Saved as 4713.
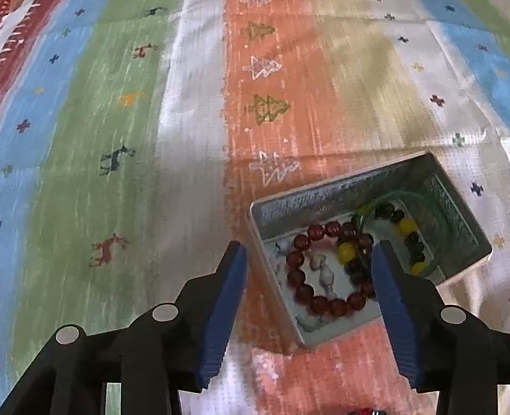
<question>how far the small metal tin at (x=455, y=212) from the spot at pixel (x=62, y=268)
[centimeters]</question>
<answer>30.5</answer>
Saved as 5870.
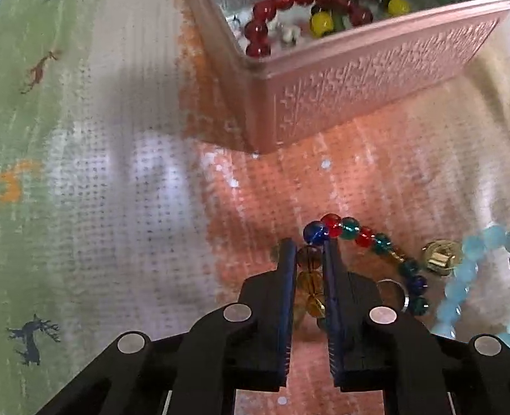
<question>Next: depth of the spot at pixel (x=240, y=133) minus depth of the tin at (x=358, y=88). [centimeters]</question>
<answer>3.1</answer>
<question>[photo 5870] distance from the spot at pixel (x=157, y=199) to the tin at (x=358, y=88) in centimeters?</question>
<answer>10.4</answer>
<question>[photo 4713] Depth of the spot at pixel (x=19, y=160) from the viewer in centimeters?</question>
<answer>29.1</answer>
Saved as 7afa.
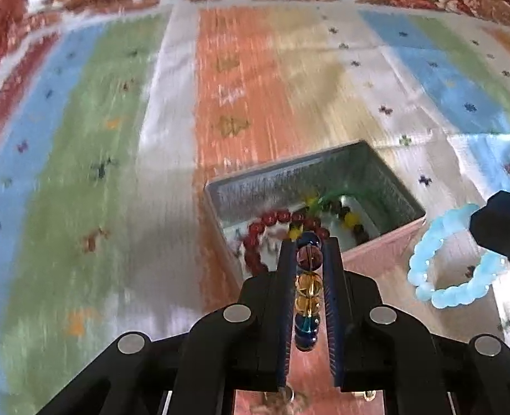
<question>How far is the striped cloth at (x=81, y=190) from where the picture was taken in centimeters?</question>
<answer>32.1</answer>
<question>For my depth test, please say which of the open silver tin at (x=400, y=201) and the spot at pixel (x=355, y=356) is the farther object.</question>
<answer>open silver tin at (x=400, y=201)</answer>
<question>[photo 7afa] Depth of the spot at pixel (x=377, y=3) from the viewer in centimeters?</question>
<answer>63.2</answer>
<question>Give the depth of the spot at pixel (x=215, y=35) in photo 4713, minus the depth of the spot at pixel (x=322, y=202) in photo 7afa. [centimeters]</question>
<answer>6.9</answer>
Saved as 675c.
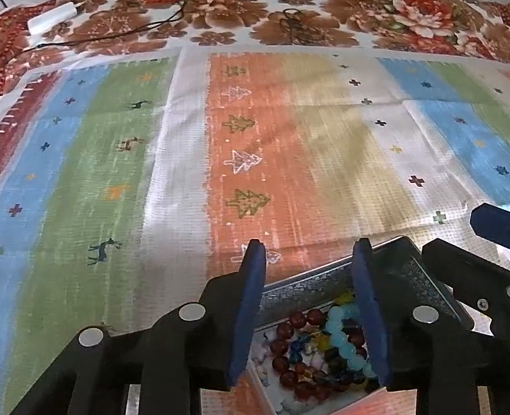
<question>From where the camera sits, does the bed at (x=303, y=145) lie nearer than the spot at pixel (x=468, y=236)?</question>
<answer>No.</answer>
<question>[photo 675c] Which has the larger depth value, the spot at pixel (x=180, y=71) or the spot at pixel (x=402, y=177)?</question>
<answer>spot at pixel (x=180, y=71)</answer>
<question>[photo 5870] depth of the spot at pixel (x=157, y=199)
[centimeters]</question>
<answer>15.7</answer>
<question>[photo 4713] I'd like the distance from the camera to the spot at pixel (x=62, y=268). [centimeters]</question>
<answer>24.5</answer>
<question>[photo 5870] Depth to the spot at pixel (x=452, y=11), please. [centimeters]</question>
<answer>9.9</answer>
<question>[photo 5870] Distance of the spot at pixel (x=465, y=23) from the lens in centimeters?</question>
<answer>10.7</answer>
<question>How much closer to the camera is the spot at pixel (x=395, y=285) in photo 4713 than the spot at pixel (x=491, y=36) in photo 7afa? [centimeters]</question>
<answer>49.8</answer>
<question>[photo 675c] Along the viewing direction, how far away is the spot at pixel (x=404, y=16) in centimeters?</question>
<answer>70.6</answer>
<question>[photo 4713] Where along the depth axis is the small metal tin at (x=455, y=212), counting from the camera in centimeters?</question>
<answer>21.0</answer>
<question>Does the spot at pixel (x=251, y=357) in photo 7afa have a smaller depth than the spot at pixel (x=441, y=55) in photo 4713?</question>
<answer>Yes.</answer>
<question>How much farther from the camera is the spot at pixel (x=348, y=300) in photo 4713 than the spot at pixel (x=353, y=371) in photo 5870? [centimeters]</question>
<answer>17.0</answer>
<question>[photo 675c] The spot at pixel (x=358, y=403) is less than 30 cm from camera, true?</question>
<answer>Yes.</answer>
